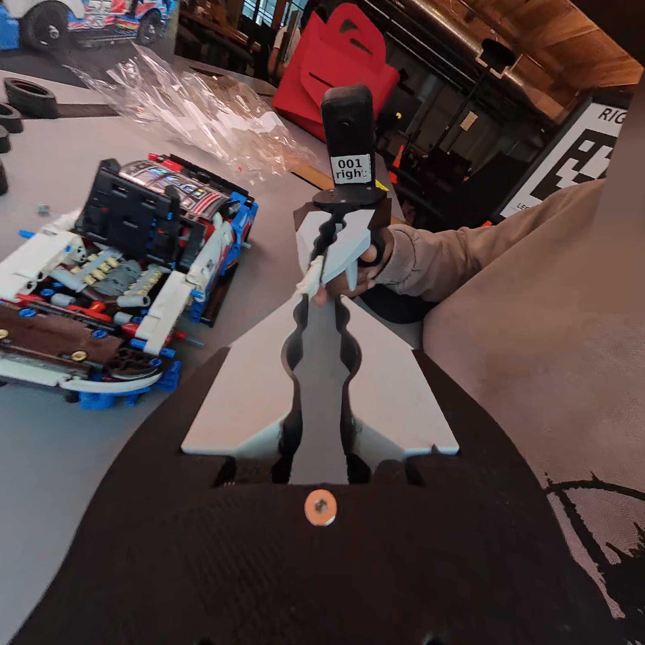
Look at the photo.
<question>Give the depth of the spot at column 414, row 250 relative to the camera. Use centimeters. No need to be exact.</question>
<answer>approx. 36 cm</answer>
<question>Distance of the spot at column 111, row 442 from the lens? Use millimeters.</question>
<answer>approx. 146 mm</answer>
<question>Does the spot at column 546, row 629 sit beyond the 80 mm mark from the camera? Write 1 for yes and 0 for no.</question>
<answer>0</answer>
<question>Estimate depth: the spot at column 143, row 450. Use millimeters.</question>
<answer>approx. 63 mm</answer>
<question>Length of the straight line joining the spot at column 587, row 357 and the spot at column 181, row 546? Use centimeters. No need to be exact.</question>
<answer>approx. 28 cm</answer>
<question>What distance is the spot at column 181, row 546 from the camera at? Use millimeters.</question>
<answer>approx. 45 mm</answer>
